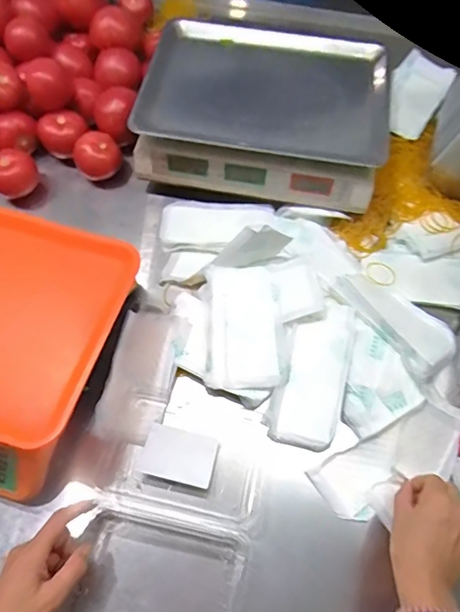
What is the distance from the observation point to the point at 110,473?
0.516m

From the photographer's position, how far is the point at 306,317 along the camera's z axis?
0.582 m

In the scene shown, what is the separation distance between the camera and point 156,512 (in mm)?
508

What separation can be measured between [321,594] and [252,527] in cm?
9.9

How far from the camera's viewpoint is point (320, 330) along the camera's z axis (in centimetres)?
57.0

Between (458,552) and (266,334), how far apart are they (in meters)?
0.288

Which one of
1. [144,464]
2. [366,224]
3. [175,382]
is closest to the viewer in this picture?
[144,464]

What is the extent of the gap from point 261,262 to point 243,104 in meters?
0.225

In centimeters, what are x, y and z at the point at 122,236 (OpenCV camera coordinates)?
(-16.7, -10.8, 72.4)

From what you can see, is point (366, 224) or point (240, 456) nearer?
point (240, 456)

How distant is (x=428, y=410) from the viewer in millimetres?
521

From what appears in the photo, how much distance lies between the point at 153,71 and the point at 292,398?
49.3cm

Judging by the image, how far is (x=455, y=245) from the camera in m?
0.647

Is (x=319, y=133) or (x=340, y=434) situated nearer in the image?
(x=340, y=434)

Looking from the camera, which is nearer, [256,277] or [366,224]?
[256,277]

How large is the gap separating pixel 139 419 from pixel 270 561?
0.208m

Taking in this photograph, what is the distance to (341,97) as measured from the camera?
2.154ft

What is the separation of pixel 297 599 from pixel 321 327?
11.69 inches

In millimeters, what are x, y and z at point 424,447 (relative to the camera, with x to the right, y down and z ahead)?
(220, 160, 524)

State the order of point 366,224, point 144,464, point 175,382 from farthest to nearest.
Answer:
point 366,224 → point 175,382 → point 144,464

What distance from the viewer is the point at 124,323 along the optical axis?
589mm

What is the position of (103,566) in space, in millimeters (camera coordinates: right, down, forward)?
(-133, 273, 487)

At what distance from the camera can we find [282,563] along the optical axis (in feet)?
1.618
